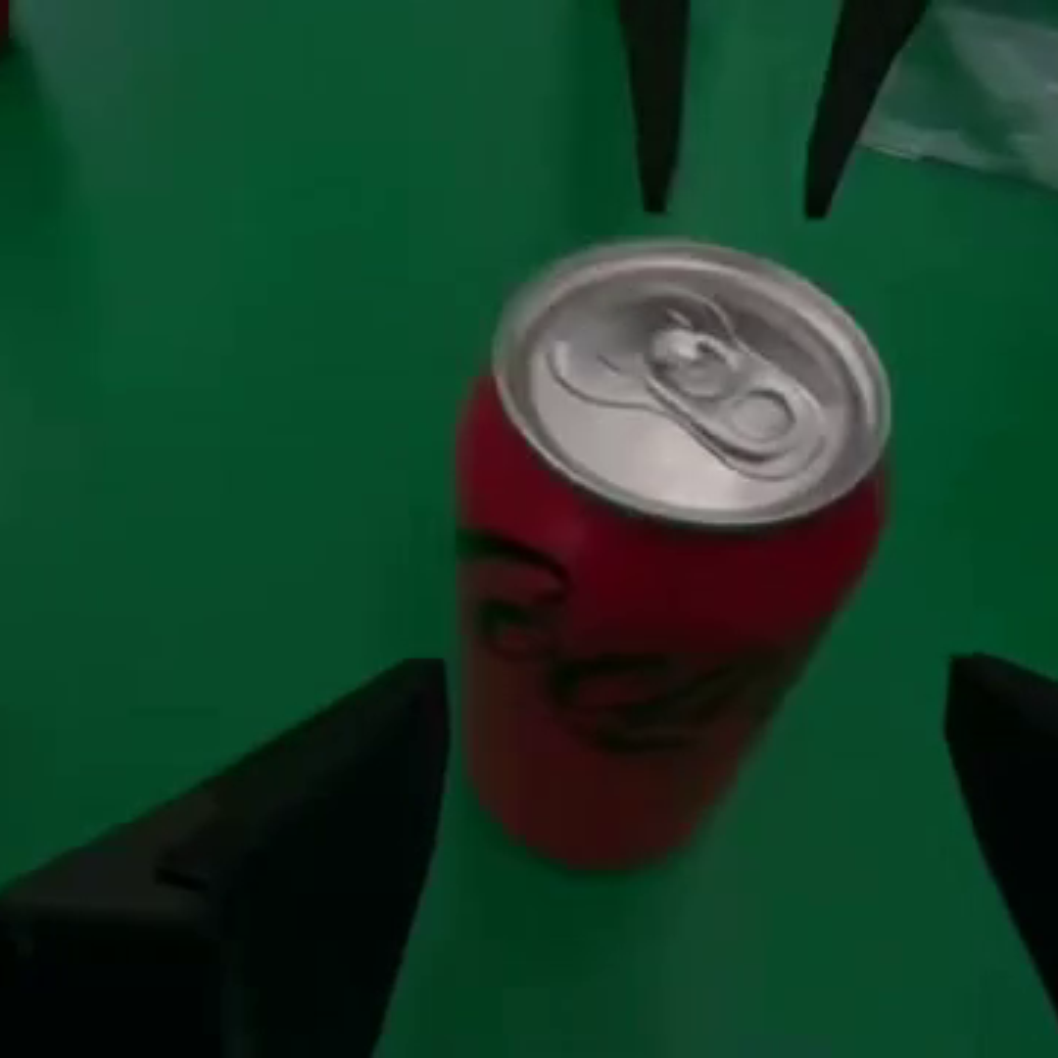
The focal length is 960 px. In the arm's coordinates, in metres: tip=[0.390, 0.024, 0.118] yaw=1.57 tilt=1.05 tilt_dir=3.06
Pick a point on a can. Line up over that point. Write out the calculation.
Can: pixel (656, 589)
Where the gripper would land: (578, 984)
Gap right in the picture ≈ -0.003 m
Gap up in the picture ≈ 0.018 m
Picture right, in the arm's axes = (cos(yaw), sin(yaw)) = (cos(1.57), sin(1.57)) = (0.001, 1.000)
Picture up, in the arm's axes = (-sin(yaw), cos(yaw)) = (-1.000, 0.001)
Move = gap right · picture right + gap up · picture up = -0.003 · (0.001, 1.000) + 0.018 · (-1.000, 0.001) = (-0.018, -0.003) m
New position = tip + move = (0.390, 0.024) + (-0.018, -0.003) = (0.372, 0.021) m
Distance to move = √((-0.018)² + (-0.003)²) = 0.018 m
Lined up before moving (within 0.02 m)? 0.018 < 0.02, so yes
